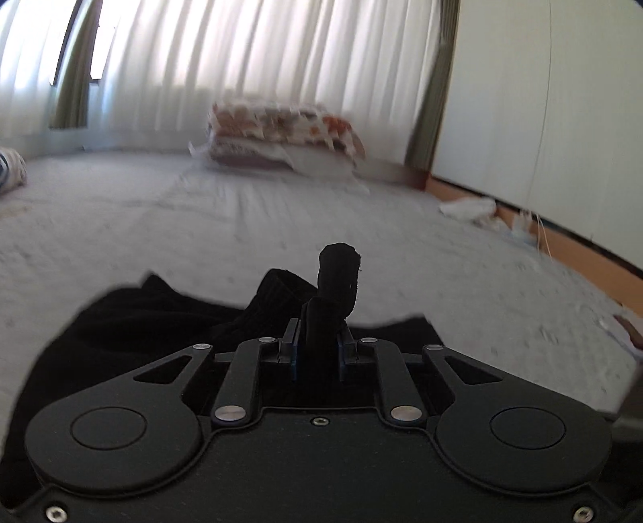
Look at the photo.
Which of these two is further from the camera: the point at column 338, row 143, the point at column 369, row 174?
1) the point at column 338, row 143
2) the point at column 369, row 174
Answer: 2
Can you tell me whether the point at column 87, row 334 or the point at column 309, row 69 is closer to the camera?
1) the point at column 87, row 334
2) the point at column 309, row 69
Answer: 1
what is distance of the point at column 179, row 26 to the camera
1) 0.67 metres
2) 1.19 metres
3) 2.11 metres
4) 3.76 metres
Answer: 2
how far away is the point at column 106, row 92 from the camera in this shot
1) 0.32 metres
2) 0.50 metres
3) 0.77 metres
4) 1.21 metres
Answer: 4
Straight-line distance, the point at column 87, row 334 to the point at column 565, row 266?
1) 0.65 metres
2) 1.27 metres
Answer: 2
distance from the point at column 369, row 174 to the point at column 106, row 92?
1) 10.18 metres
2) 5.66 metres
3) 1.75 metres
4) 3.15 metres
Answer: 3
